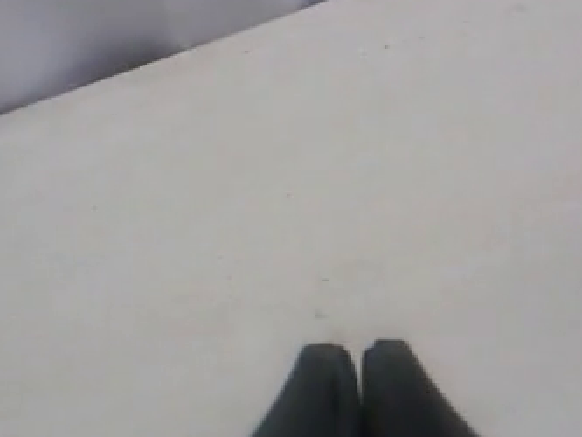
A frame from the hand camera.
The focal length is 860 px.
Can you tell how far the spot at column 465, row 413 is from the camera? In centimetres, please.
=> approx. 27.2 cm
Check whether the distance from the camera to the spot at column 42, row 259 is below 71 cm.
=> yes
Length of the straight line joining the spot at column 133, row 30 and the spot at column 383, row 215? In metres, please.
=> approx. 0.148 m
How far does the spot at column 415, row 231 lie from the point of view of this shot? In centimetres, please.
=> approx. 31.8 cm
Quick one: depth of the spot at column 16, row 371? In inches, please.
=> approx. 12.5 in
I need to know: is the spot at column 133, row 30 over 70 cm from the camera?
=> no
